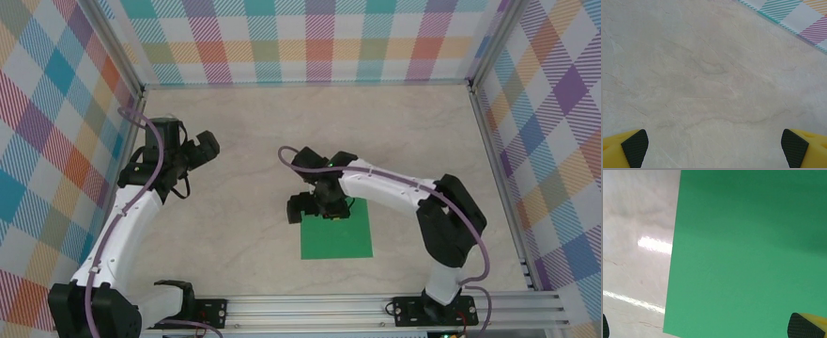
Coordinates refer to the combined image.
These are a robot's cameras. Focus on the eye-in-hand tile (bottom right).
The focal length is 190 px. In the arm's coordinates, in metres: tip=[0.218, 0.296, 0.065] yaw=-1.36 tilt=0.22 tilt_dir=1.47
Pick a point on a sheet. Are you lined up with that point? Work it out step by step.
Sheet: pixel (759, 247)
Where the gripper would land: (713, 269)
Error right in the picture: about 0.032 m
Error up in the picture: about 0.021 m
Picture right, in the arm's axes = (cos(yaw), sin(yaw)) = (cos(-1.36), sin(-1.36)) = (0.209, -0.978)
Picture up, in the arm's axes = (-sin(yaw), cos(yaw)) = (0.978, 0.209)
Move = error right * picture right + error up * picture up = 0.032 * (0.209, -0.978) + 0.021 * (0.978, 0.209) = (0.027, -0.027) m
Target = tip + move = (0.218, 0.296) + (0.027, -0.027) = (0.245, 0.269) m
Distance to move = sqrt(0.027^2 + (-0.027)^2) = 0.038 m
Lined up (within 0.02 m)? 0.038 >= 0.02, so no
